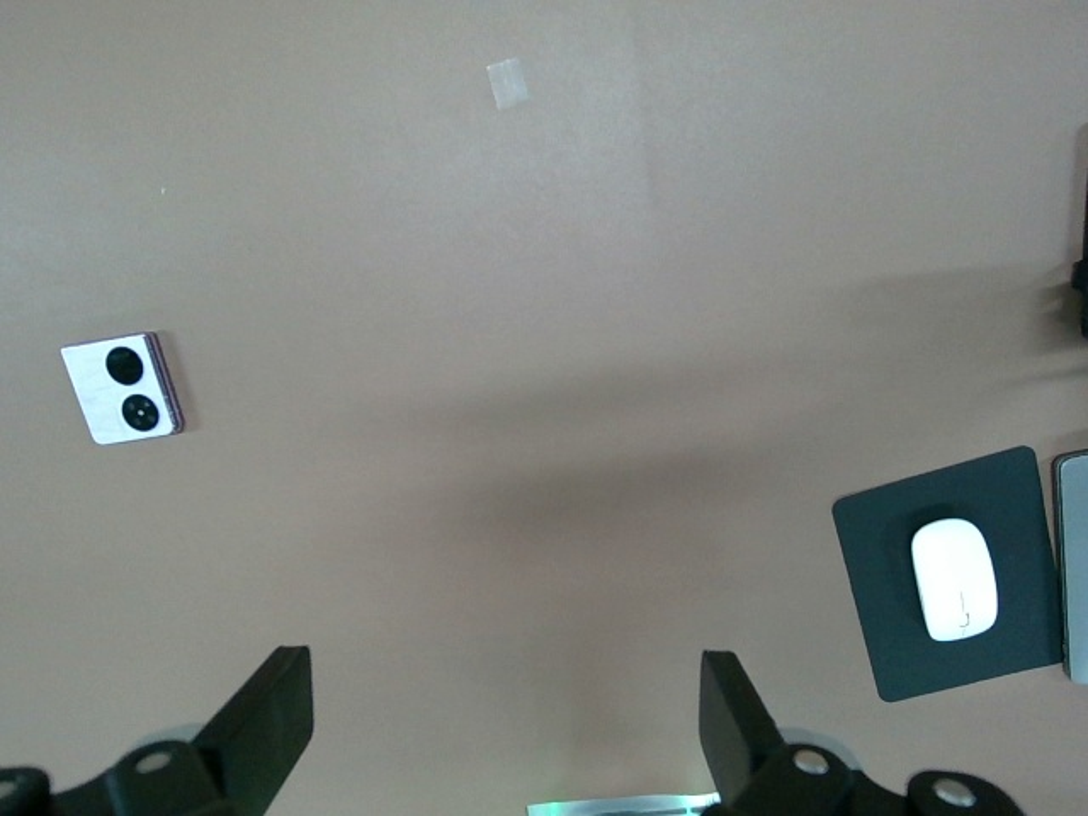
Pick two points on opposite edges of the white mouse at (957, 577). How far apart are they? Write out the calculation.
Physical size ≈ 5.7 cm
Edge pixels: (919, 585), (992, 571)
Size in the image = √((992 − 919)² + (585 − 571)²) = 74 px
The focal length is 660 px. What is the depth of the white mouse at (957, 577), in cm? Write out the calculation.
Depth = focal length × physical size ÷ size in the image = 660 × 5.7 ÷ 74 = 50.8 cm
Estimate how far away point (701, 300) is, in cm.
50.2
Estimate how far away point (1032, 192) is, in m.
0.47
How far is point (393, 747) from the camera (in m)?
0.63
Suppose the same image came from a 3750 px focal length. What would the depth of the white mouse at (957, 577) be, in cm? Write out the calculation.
Depth = focal length × physical size ÷ size in the image = 3750 × 5.7 ÷ 74 = 288.9 cm
